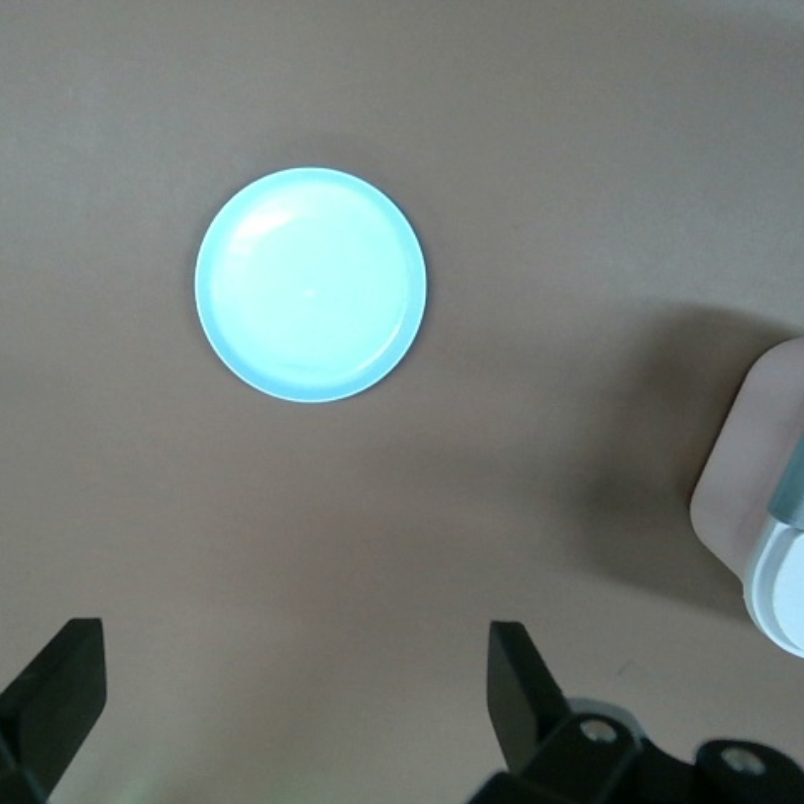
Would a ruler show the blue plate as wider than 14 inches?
No
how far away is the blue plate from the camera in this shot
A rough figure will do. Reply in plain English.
Looks like 21 inches.
